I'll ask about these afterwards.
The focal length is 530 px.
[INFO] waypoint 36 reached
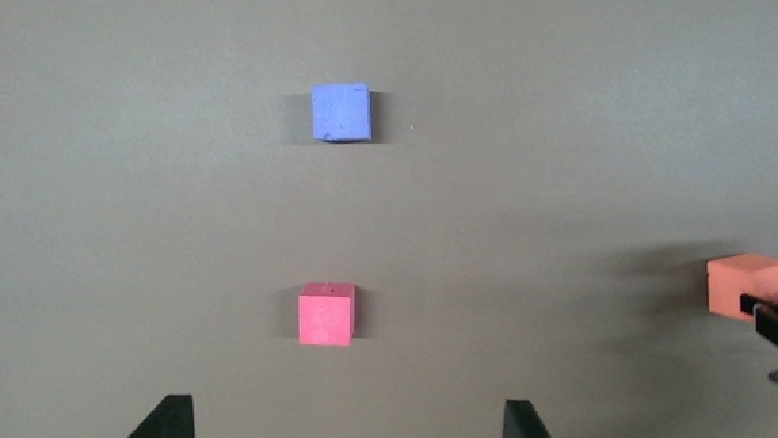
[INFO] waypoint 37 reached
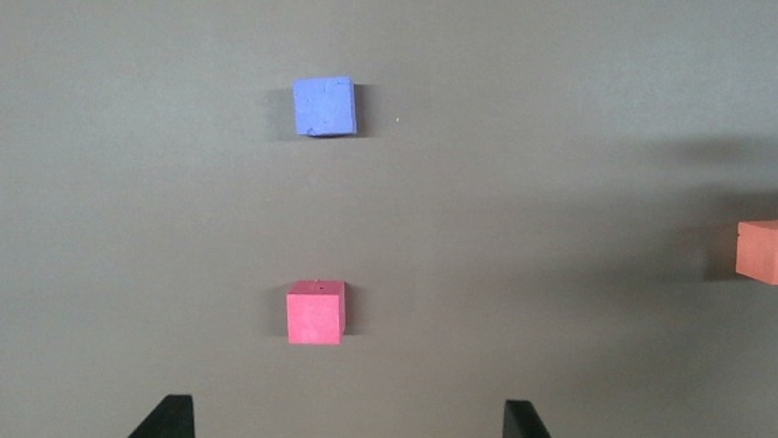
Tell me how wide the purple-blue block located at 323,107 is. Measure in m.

0.066

